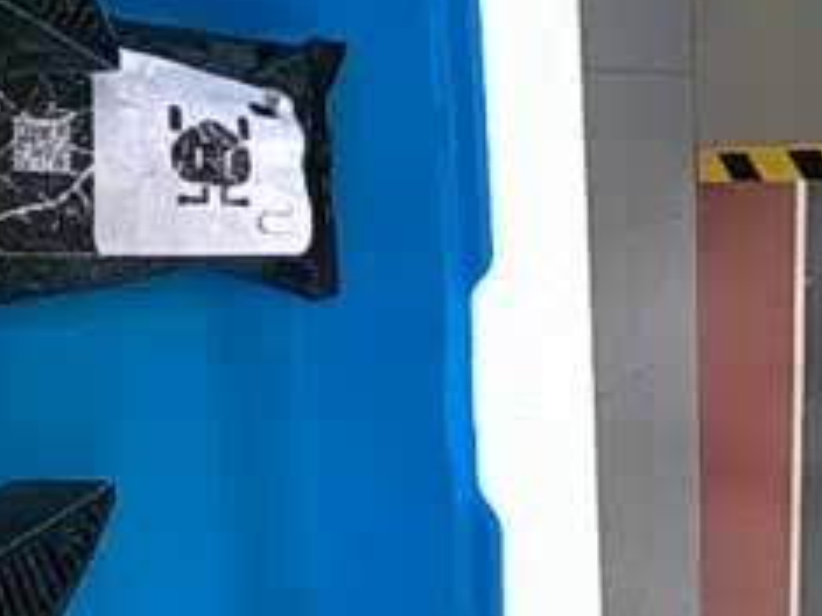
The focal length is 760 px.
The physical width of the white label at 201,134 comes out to 6.1cm.
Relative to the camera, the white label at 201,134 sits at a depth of 21.1cm.
